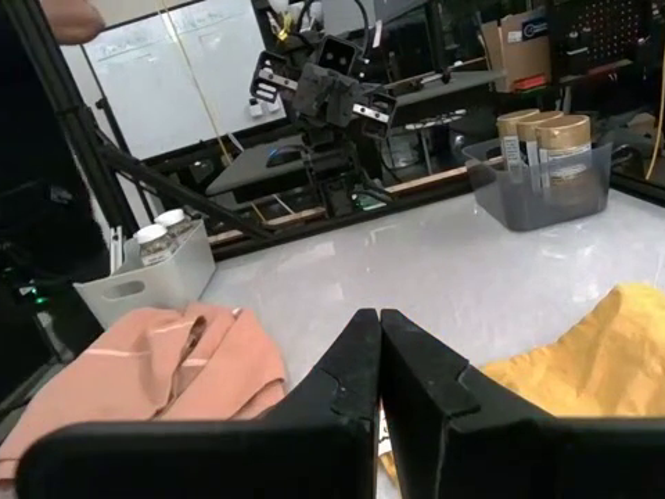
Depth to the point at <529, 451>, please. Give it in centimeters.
3.8cm
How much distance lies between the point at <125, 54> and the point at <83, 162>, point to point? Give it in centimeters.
214.0cm
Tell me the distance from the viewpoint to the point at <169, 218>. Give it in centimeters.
65.0cm
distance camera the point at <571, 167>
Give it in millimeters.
522mm
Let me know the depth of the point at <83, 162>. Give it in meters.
0.686m
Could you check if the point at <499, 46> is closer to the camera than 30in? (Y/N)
N
